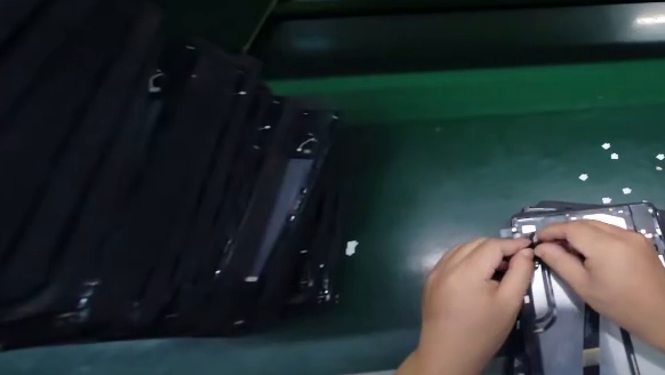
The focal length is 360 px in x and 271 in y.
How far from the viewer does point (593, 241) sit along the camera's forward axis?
9.52 inches

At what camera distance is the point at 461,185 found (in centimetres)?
44.0

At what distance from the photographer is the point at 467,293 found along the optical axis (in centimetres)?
28.2

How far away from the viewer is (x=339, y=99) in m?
0.508

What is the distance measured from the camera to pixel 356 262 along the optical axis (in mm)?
463

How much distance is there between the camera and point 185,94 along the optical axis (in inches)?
13.44

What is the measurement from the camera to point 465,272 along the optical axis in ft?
0.945

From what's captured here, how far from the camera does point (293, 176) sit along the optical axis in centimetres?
40.2

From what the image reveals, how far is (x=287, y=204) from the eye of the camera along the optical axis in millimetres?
395

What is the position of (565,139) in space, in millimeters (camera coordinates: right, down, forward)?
(260, -69, 401)

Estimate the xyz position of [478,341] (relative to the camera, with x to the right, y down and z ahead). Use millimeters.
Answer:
(96, 150, 281)

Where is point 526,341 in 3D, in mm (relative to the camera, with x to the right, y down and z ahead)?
(154, 185, 323)
